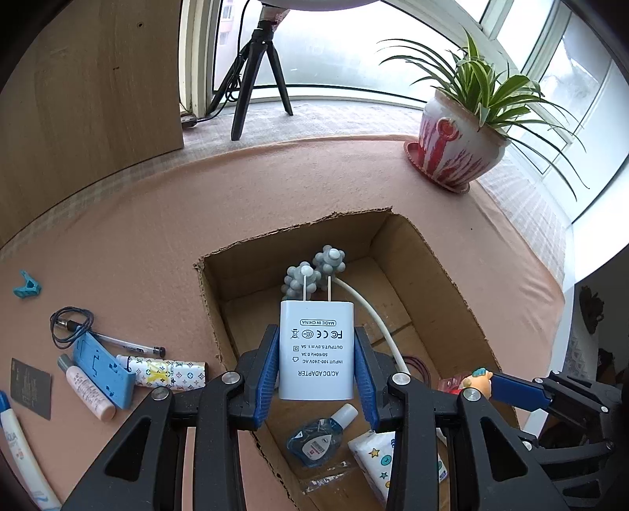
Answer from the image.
How wide does the white adapter @ column 315, row 330 measure?
Options: 12.3 centimetres | 6.4 centimetres | 3.3 centimetres
=> 3.3 centimetres
From the camera's point of view, which is nearer: the red-and-white potted plant @ column 464, row 139 or the white adapter @ column 315, row 330?
Options: the red-and-white potted plant | the white adapter
=> the white adapter
How far is it from the white adapter @ column 315, row 330 over to the red-and-white potted plant @ column 464, row 139?
Options: 34.8 centimetres | 16.8 centimetres | 8.1 centimetres
=> 34.8 centimetres
